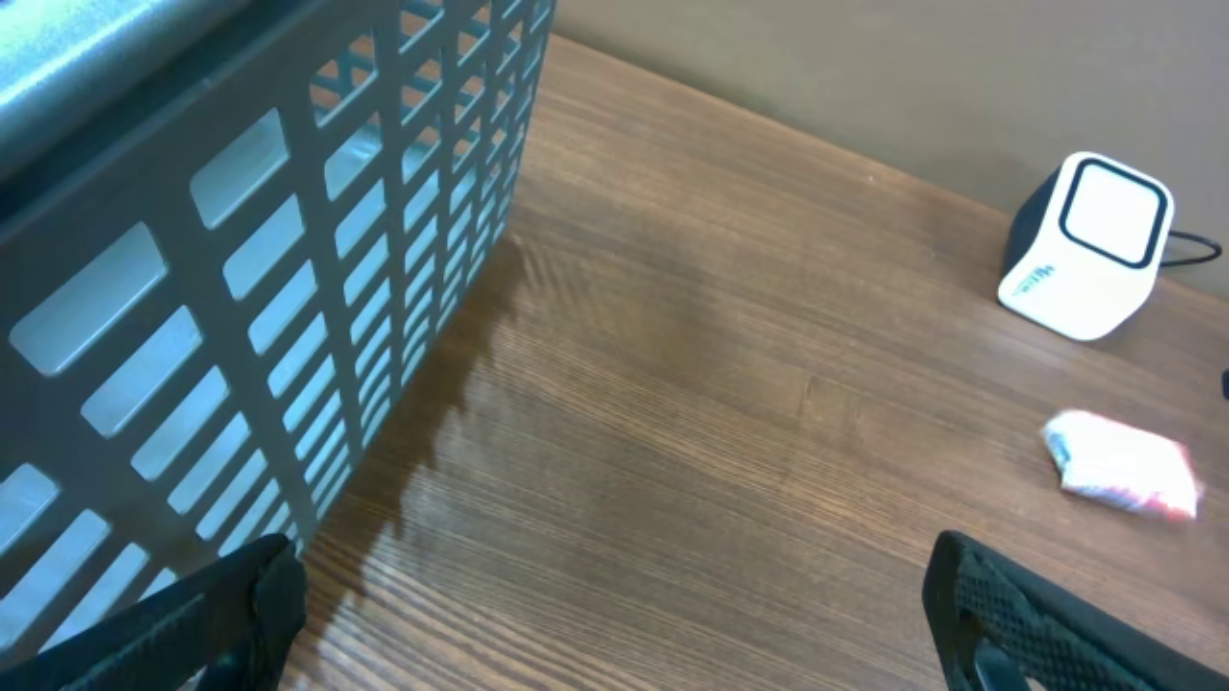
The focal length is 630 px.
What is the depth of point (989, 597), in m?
0.078
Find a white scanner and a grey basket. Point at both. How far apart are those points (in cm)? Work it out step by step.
White scanner: pixel (1089, 227), depth ≈ 47.1 cm
Grey basket: pixel (250, 231), depth ≈ 12.8 cm
Offset across the image ≈ 44.3 cm
Depth offset = 47.1 − 12.8 = 34.3 cm
Straight-line distance = √(offset across the image² + depth offset²) = √(44.3² + 34.3²) = 56.0 cm
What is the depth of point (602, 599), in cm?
31.4
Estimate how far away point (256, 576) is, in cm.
8.4
